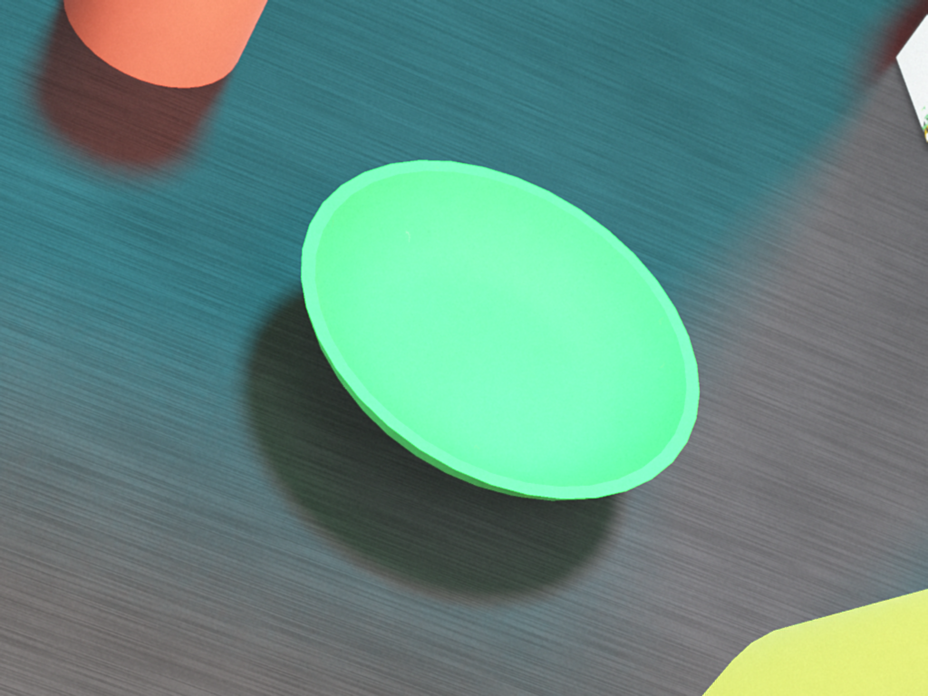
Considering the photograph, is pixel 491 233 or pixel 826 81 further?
pixel 826 81

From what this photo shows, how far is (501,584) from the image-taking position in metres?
0.537

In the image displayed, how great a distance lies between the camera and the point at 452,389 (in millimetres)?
562

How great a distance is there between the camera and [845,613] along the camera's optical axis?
0.360 m

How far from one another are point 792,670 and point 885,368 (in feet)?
0.952

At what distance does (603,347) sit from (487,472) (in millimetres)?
68

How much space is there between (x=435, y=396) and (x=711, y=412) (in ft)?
0.243

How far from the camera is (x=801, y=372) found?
620mm

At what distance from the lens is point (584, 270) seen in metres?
0.592

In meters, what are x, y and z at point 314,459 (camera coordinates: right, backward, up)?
(-0.031, -0.538, -0.023)

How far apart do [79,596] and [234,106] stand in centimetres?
14.9

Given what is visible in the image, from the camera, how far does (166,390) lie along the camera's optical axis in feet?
1.750

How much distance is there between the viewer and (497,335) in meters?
0.578

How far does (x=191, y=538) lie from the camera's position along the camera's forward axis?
0.511 m

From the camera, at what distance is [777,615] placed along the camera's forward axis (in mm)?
564

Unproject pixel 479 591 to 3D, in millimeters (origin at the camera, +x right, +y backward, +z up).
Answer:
(3, -533, -50)

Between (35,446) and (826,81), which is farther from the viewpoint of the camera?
(826,81)

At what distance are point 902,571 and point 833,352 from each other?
2.52 inches

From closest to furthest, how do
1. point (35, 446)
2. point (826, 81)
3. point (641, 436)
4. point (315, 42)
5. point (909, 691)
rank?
1. point (909, 691)
2. point (35, 446)
3. point (641, 436)
4. point (315, 42)
5. point (826, 81)

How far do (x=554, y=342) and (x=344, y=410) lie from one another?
0.192 ft

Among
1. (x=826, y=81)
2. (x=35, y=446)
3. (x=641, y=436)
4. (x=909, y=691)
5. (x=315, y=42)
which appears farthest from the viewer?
(x=826, y=81)

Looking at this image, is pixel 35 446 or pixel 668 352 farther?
pixel 668 352

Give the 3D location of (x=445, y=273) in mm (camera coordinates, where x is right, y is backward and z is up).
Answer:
(-4, -584, 17)
